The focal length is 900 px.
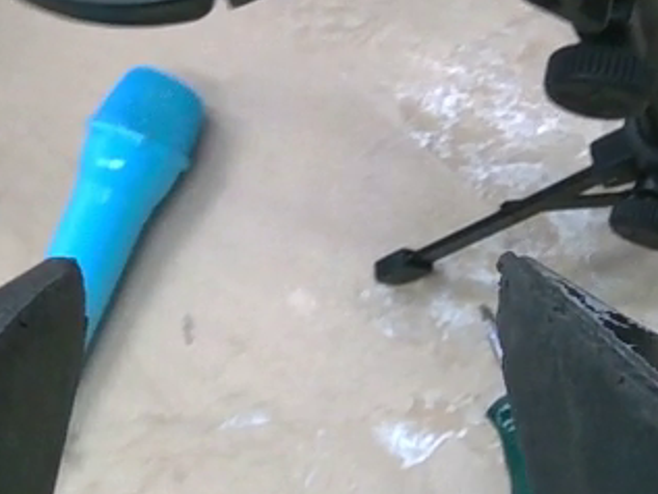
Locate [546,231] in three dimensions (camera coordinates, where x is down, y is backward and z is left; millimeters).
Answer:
(-6, -338, -80)

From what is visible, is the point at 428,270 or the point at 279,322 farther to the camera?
the point at 279,322

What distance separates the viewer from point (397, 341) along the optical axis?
35.1 centimetres

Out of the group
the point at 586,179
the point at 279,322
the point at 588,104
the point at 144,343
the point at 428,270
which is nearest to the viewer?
the point at 588,104

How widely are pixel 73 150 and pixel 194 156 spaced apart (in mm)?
77

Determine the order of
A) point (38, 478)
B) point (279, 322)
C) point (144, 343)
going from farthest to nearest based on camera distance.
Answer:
point (144, 343), point (279, 322), point (38, 478)

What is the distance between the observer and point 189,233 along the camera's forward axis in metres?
0.41

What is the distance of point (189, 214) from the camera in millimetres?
412

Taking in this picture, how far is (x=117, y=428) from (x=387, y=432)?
12.6 cm

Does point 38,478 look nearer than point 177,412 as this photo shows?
Yes

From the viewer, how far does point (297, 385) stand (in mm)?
364

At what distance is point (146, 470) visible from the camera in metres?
0.38

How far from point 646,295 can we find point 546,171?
0.196 feet

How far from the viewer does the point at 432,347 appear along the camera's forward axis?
34.4 cm

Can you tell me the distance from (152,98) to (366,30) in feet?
0.33

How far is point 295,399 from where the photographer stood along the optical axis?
36.3cm

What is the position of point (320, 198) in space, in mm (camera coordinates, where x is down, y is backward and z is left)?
(-21, -384, 4)

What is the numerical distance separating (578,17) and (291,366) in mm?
227

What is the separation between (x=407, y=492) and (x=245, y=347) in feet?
0.30

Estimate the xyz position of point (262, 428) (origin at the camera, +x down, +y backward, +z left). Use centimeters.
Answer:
(7.1, -36.5, 2.7)

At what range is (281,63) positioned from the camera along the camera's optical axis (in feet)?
1.36

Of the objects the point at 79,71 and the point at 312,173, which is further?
the point at 79,71

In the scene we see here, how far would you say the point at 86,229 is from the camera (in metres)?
0.39
